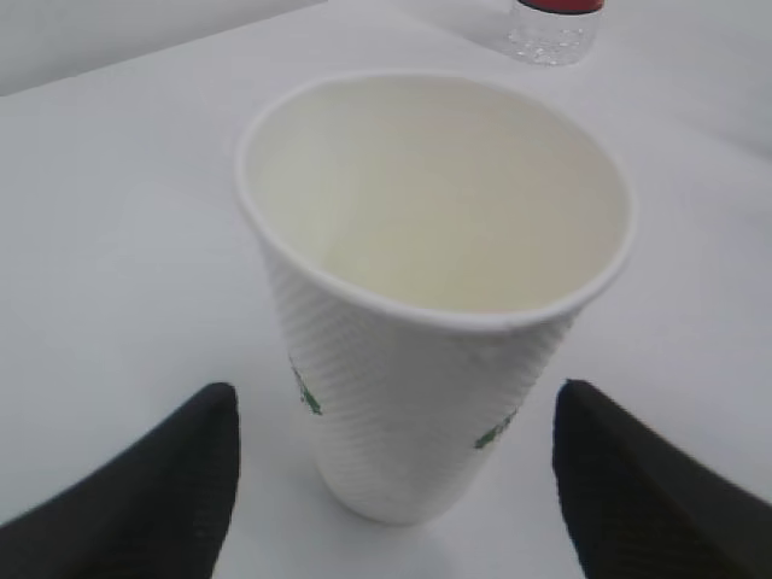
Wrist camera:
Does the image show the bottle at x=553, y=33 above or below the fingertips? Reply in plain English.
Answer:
In the image, the bottle at x=553, y=33 is above the fingertips.
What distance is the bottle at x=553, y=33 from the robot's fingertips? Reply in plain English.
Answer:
Straight-line range from the fingertips to the bottle at x=553, y=33: 36.7 cm.
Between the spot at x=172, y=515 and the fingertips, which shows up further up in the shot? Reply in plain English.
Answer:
In the shot, the fingertips appear further up.
